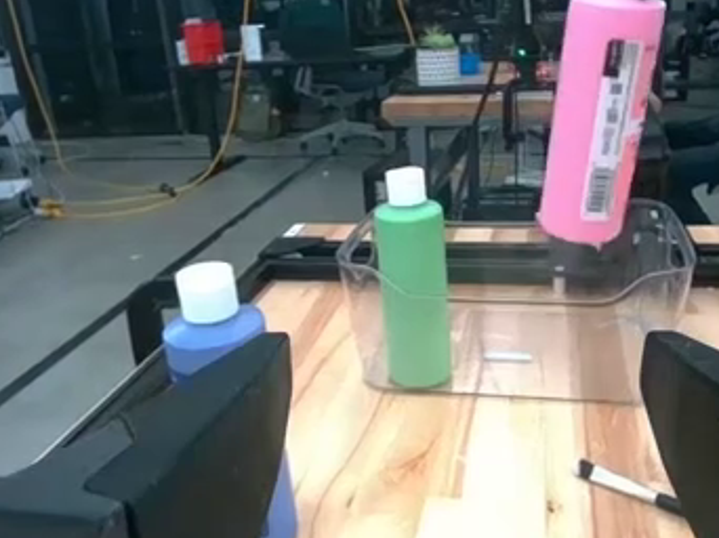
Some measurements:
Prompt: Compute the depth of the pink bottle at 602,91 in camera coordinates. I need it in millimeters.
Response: Somewhere near 357 mm.

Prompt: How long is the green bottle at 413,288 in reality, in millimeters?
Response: Around 166 mm, longest side.

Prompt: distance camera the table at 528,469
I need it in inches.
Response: The depth is 17 in.

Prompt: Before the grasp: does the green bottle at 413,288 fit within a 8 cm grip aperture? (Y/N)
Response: Y

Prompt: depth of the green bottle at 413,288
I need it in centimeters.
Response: Roughly 48 cm from the viewpoint.

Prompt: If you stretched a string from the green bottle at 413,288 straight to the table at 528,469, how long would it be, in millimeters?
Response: I'd say 144 mm.

